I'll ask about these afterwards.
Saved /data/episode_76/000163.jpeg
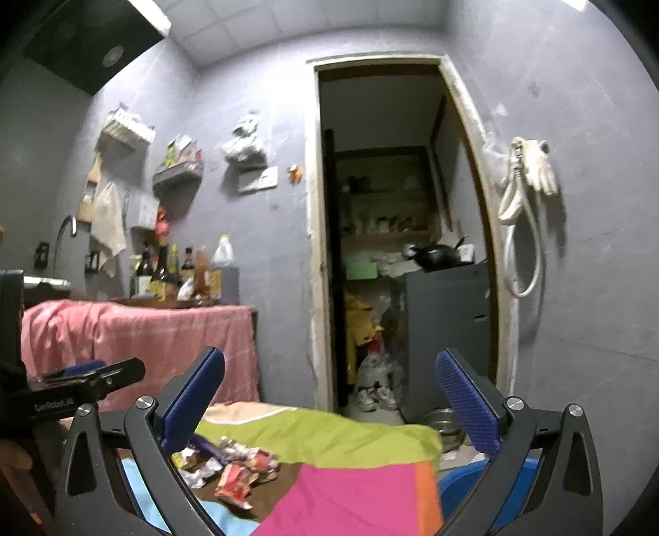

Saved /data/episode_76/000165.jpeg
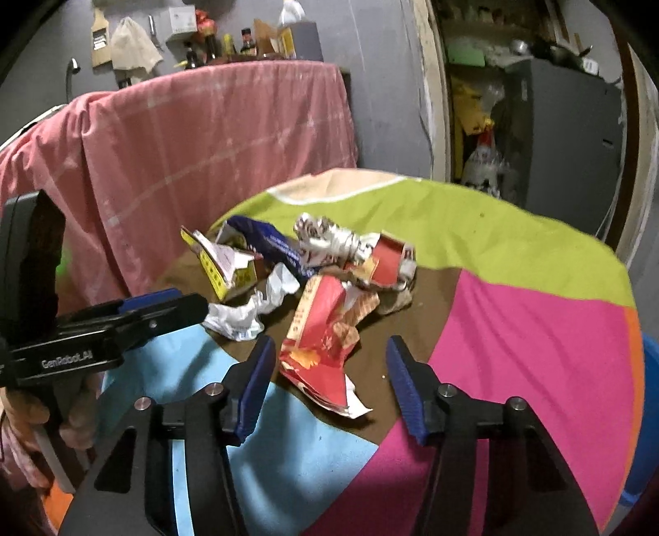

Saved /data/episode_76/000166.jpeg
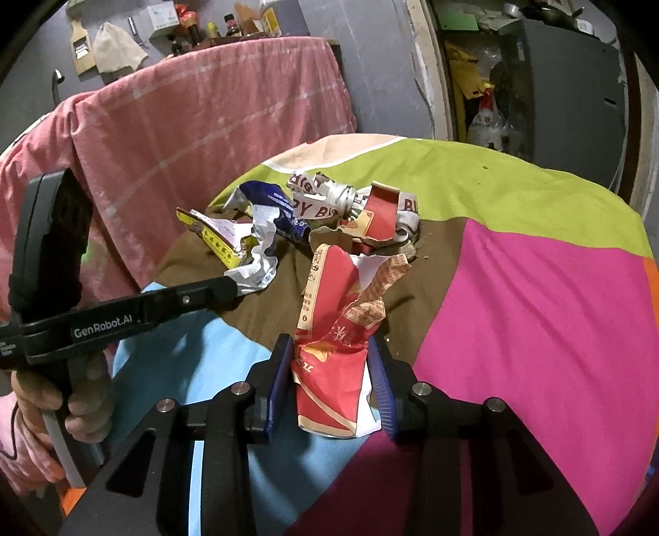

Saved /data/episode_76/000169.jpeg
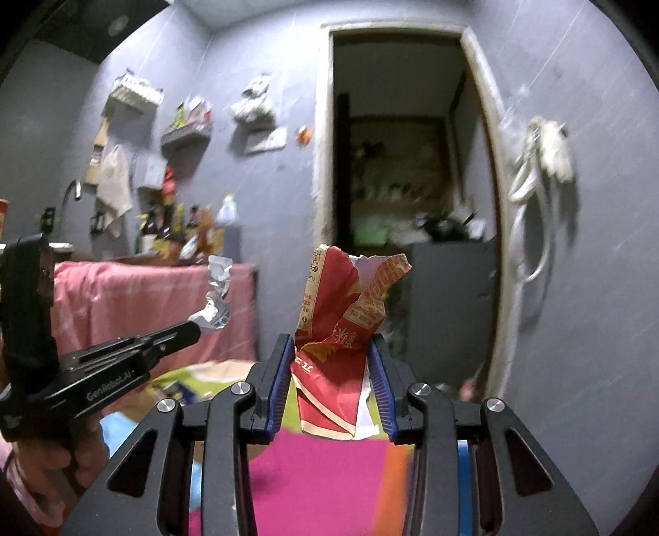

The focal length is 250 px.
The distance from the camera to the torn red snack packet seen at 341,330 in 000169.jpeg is 11.0 cm.
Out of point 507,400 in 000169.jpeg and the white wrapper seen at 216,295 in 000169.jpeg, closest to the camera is the white wrapper seen at 216,295 in 000169.jpeg.
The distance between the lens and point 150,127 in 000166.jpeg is 21.3 cm.
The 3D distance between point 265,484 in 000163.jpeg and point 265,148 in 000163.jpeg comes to 110.4 cm.
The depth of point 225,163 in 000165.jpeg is 32.0 cm.
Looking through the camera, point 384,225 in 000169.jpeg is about 205.3 cm away.
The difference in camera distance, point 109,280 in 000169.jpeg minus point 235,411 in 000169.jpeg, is 26.2 cm.
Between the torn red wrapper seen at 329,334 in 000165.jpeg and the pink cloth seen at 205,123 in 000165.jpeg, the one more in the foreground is the torn red wrapper.
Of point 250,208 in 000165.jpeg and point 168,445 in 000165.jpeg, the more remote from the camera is point 250,208 in 000165.jpeg.
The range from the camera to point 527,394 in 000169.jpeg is 64.9 cm.
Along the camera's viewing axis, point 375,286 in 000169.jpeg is 10.7 cm out.
